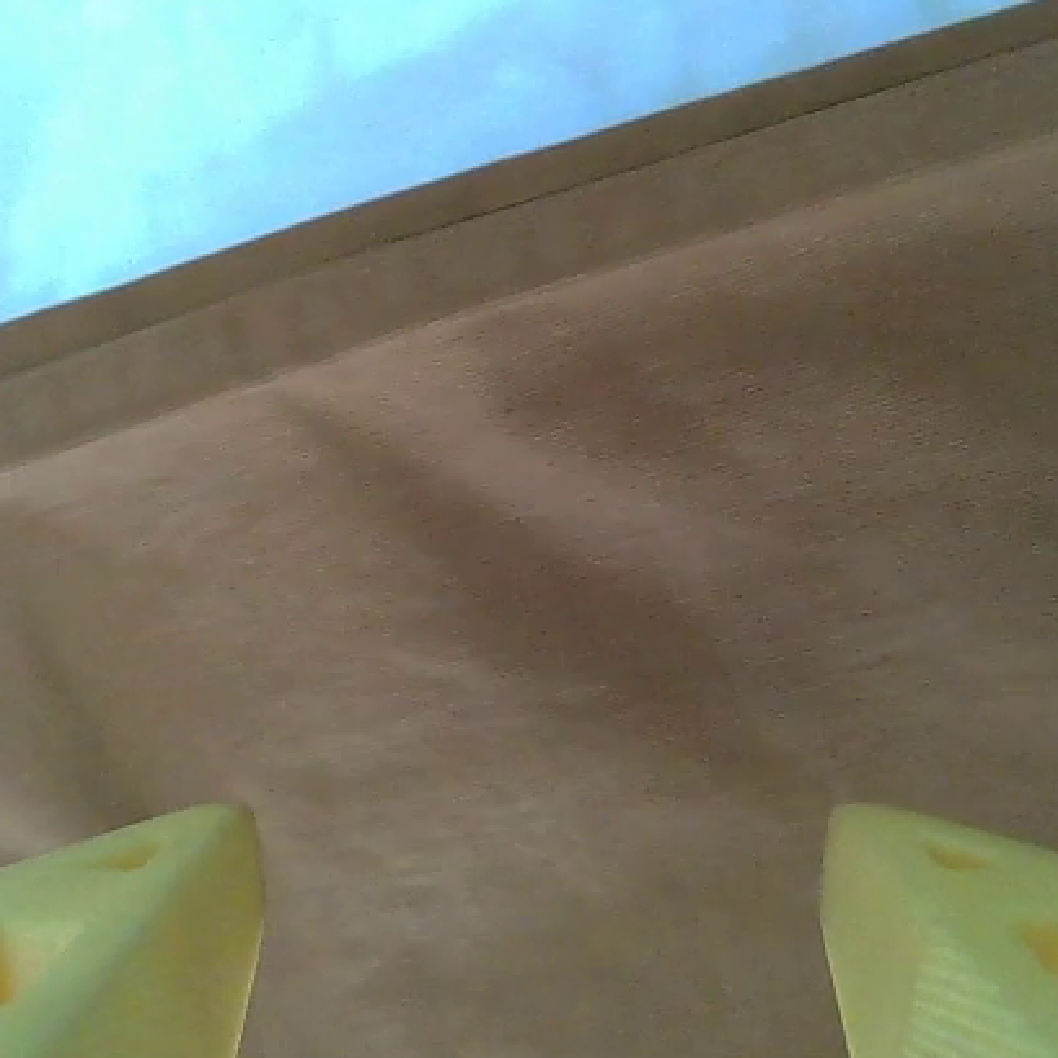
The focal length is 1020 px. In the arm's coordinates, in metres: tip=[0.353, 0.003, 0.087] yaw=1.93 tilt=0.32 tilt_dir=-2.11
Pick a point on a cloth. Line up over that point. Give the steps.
Cloth: at (583, 513)
Where the gripper would land: (630, 594)
Gap right in the picture ≈ -0.008 m
Gap up in the picture ≈ 0.013 m
Picture right, in the arm's axes = (cos(yaw), sin(yaw)) = (cos(1.93), sin(1.93)) = (-0.352, 0.936)
Picture up, in the arm's axes = (-sin(yaw), cos(yaw)) = (-0.936, -0.352)
Move = gap right · picture right + gap up · picture up = -0.008 · (-0.352, 0.936) + 0.013 · (-0.936, -0.352) = (-0.009, -0.012) m
New position = tip + move = (0.353, 0.003) + (-0.009, -0.012) = (0.344, -0.009) m
Length of the move = √((-0.009)² + (-0.012)²) = 0.015 m
Lined up before moving (within 0.02 m)? 0.015 < 0.02, so yes
